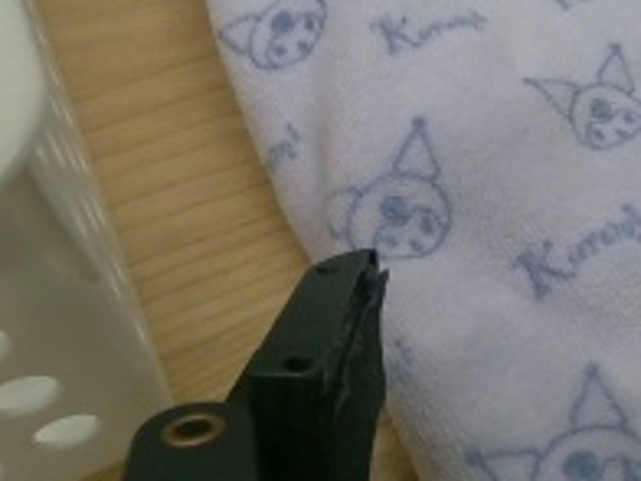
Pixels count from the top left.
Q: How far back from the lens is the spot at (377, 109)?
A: about 144mm
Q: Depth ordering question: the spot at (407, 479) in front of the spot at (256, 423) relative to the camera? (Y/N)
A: N
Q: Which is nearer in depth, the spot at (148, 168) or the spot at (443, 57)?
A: the spot at (443, 57)
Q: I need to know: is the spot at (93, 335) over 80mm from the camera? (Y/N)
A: Y
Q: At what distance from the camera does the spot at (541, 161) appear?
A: about 137mm
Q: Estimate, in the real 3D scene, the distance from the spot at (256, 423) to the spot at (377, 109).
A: about 87mm
